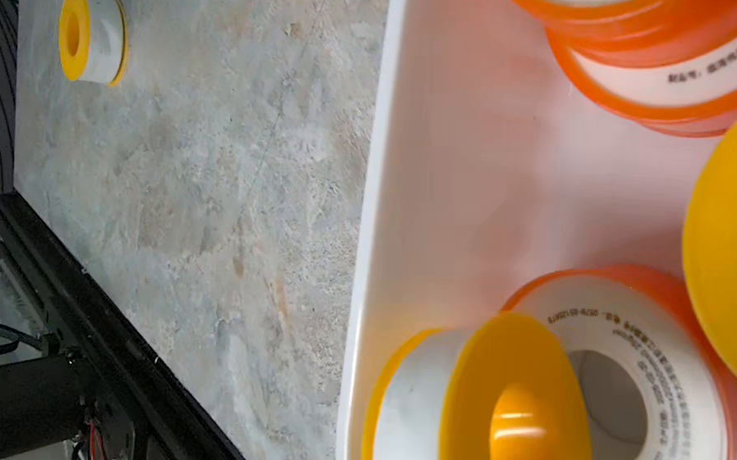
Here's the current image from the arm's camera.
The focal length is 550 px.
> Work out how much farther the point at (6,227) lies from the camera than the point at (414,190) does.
roughly 54.5 centimetres
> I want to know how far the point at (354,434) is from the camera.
roughly 14.7 centimetres
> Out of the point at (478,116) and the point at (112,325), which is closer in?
the point at (478,116)
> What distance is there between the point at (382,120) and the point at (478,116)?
roughly 2.9 centimetres
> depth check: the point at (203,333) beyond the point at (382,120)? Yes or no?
yes
